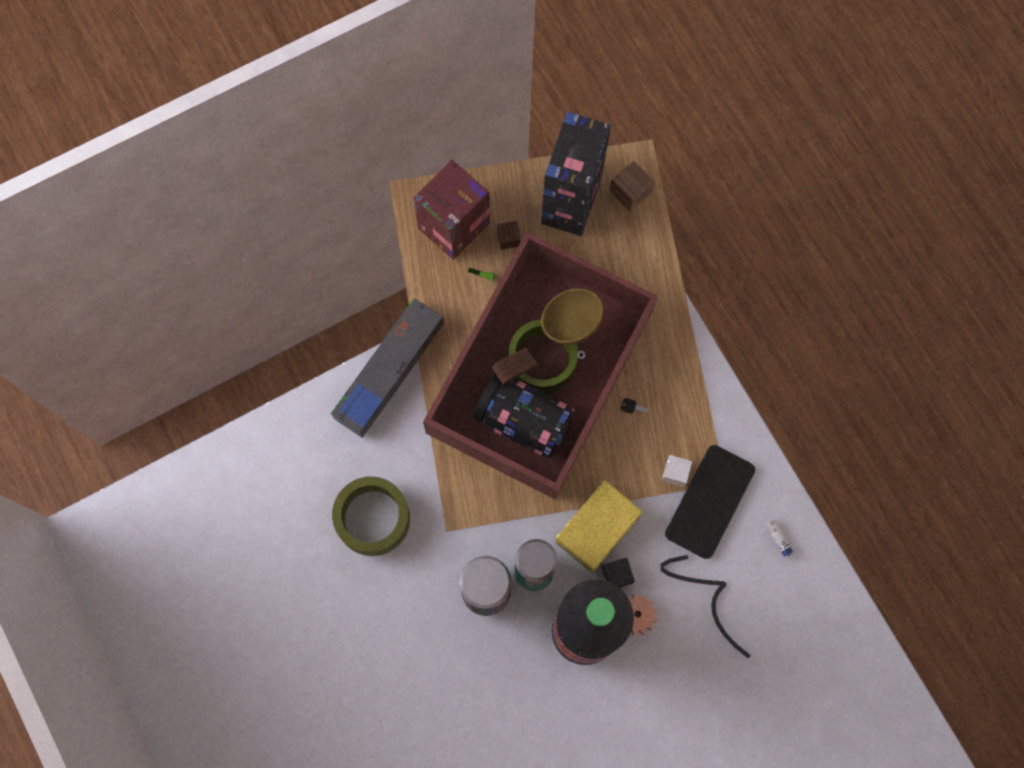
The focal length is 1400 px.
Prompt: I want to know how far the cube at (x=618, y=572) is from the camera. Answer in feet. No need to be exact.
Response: 6 feet

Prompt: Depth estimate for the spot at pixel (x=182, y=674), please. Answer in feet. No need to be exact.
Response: 6 feet

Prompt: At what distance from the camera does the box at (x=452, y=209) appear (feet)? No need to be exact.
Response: 6 feet

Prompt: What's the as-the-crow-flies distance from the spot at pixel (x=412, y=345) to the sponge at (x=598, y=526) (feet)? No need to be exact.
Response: 1 foot

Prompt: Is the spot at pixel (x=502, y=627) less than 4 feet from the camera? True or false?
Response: false

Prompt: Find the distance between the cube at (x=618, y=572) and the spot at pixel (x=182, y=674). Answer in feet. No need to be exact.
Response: 2 feet

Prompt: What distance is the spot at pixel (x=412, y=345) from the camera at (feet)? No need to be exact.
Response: 6 feet

